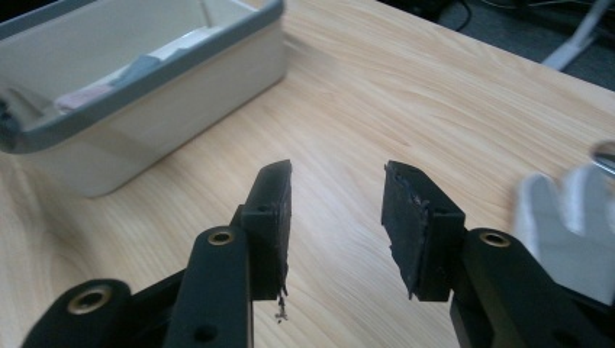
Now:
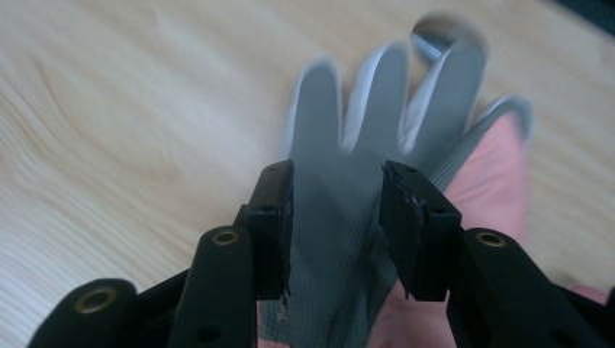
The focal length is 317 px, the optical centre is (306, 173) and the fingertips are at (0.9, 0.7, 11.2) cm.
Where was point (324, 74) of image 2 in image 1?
[543, 182]
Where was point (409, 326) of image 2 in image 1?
out of view
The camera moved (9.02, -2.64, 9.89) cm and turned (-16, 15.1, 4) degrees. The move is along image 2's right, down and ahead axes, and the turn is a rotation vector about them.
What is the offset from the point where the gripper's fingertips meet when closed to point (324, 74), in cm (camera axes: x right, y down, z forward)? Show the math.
Match in image 1: (543, 182)
Lens distortion: small
Corrected for the turn = (543, 182) rotated by (16, -15.1, -4) degrees = (435, 84)
Disparity in x = 435 - 324 = 111 px
Pixels from centre = 435 - 306 = 129 px
Depth = (focal length × move right - pixels from centre × move ahead) / disparity = (317 × 9.02 - 129 × 9.89) / 111 = (2859.34 - 1275.81) / 111 = 1583.53 / 111 = 14.3 cm
Right of the camera = (x - centre x) × depth / focal length = (324 - 306) × 14.3 / 317 = 0.8 cm
Down from the camera = (y - centre y) × depth / focal length = (74 - 173) × 14.3 / 317 = -4.5 cm
From the fingertips = (right, down, depth) - fingertips = (0.8, -4.5, 14.3) - (0.9, 0.7, 11.2) = (-0.1, -5.2, 3.1) cm
Between the fingers? no
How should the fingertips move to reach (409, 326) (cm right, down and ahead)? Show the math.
Match in image 1: out of view, so can't triangulate
Depth ≈ 12.2 cm
Right of the camera = (x - centre x) × depth / focal length = (409 - 306) × 12.2 / 317 = 4.0 cm
Down from the camera = (y - centre y) × depth / focal length = (326 - 173) × 12.2 / 317 = 5.9 cm
From the fingertips = (right, down, depth) - fingertips = (4.0, 5.9, 12.2) - (0.9, 0.7, 11.2) = (3.1, 5.2, 1.0) cm
Between the fingers? no
